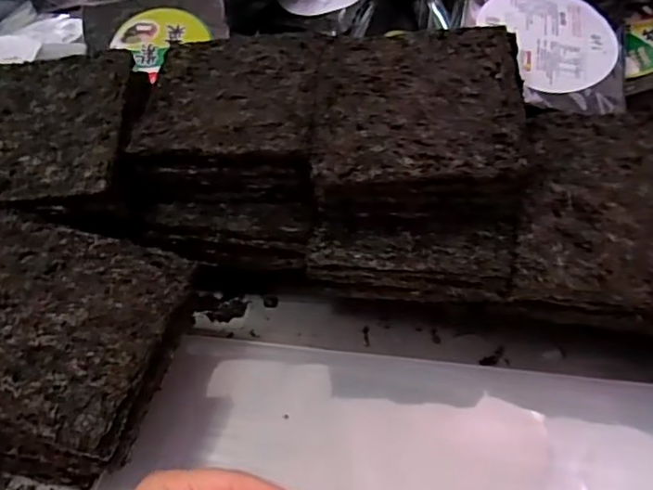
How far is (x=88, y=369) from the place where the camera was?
427 millimetres

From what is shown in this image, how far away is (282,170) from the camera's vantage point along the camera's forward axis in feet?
1.842

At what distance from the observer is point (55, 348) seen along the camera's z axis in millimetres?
438

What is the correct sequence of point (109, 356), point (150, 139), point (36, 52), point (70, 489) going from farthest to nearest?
point (36, 52) → point (150, 139) → point (70, 489) → point (109, 356)

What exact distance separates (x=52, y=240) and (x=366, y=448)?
334mm

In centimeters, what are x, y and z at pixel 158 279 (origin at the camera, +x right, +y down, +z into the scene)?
(-14.4, 3.0, 49.3)

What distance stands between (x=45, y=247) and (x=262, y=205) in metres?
0.208

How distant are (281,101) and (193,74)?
116 millimetres

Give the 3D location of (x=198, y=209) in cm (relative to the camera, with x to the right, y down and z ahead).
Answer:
(-13.0, -3.6, 58.6)

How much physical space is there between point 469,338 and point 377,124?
231mm

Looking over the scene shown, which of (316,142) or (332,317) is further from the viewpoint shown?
(332,317)

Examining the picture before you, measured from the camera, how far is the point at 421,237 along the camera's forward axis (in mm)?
544

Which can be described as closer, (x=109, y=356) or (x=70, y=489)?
(x=109, y=356)

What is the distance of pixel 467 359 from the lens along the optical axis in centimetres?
57.7

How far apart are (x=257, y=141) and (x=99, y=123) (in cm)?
16.7

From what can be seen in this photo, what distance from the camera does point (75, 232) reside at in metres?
0.523

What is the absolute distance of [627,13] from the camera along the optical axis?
778mm

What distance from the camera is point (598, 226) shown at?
1.716 ft

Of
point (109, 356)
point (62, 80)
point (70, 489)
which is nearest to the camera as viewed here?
point (109, 356)

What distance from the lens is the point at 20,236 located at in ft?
1.680

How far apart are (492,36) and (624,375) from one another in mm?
345

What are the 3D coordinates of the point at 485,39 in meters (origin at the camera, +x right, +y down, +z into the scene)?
(0.154, -0.200, 0.581)
